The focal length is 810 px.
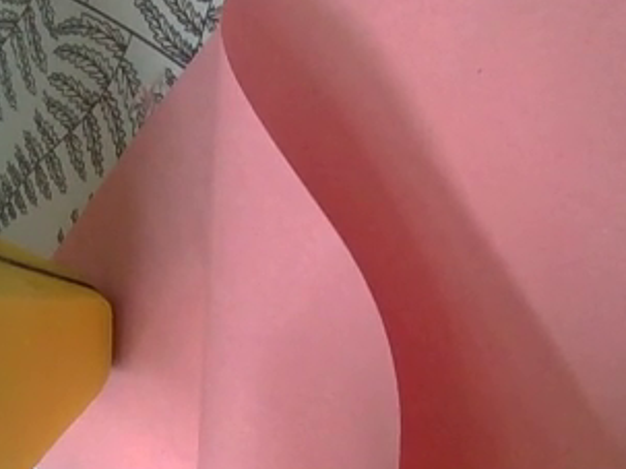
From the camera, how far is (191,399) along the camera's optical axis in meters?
0.119

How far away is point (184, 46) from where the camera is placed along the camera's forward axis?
11.6 cm

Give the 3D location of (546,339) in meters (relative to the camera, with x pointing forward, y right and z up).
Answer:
(0.085, 0.025, -0.011)

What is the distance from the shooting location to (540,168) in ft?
0.279

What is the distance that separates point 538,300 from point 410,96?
1.10 inches

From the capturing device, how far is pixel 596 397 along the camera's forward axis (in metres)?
0.082

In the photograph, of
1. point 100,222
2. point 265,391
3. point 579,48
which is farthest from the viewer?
point 100,222

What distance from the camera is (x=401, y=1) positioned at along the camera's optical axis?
0.311ft

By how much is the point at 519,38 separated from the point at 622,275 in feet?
0.090

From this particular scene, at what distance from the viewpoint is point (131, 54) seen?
0.123 m

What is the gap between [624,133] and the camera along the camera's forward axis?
0.261 feet

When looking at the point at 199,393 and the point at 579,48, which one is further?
the point at 199,393

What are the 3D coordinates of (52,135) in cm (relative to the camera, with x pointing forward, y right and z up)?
(13.6, -4.2, 1.6)

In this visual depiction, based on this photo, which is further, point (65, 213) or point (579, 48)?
point (65, 213)

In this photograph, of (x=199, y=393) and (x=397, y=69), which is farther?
(x=199, y=393)

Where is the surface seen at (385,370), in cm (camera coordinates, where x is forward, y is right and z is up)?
(9.5, 0.9, -1.6)

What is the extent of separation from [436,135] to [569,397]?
0.033m

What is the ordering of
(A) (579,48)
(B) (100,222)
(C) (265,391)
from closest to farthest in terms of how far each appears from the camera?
(A) (579,48) → (C) (265,391) → (B) (100,222)

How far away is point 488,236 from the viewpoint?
0.291 ft

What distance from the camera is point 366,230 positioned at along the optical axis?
9.8 centimetres

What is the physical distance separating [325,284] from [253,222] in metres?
0.014

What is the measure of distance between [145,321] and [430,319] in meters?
0.050

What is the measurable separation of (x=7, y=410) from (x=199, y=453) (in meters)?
0.028
